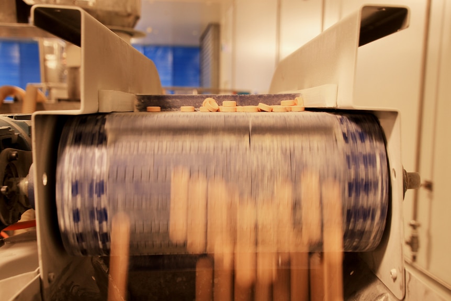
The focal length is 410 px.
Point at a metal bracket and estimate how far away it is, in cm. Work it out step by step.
Pixel: (336, 55)
Endpoints: (269, 92), (402, 7)
Span in pixels = sqrt((402 - 269)^2 + (92 - 7)^2) = 158 px
Physical span ≈ 23.4 cm
Distance from the camera = focal length * physical span / span in pixels = 410 * 23.4 / 158 = 60.7 cm
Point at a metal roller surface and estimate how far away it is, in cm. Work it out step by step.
Pixel: (213, 154)
Endpoints: (58, 180), (385, 162)
Span in pixels = sqrt((385 - 58)^2 + (180 - 162)^2) = 327 px
Physical span ≈ 42.3 cm
Distance from the camera = focal length * physical span / span in pixels = 410 * 42.3 / 327 = 53.0 cm
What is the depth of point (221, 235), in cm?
53.3
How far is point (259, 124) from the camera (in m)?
0.546
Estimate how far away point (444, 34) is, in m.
0.768
